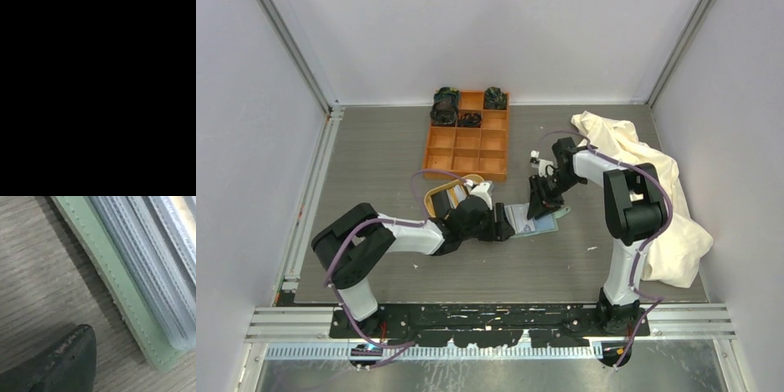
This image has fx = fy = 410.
How far into the scene is the point at (71, 201), counting from the camera? (in centimetres) Round it. Answer in JSON.
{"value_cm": 14}

How far into the scene is the point at (145, 328), counting from the camera? (in centimetres) Round it. Answer in JSON.
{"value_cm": 15}

How far into the scene is the point at (177, 316), counting from the camera? (in centimetres) Round it. Answer in JSON.
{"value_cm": 15}

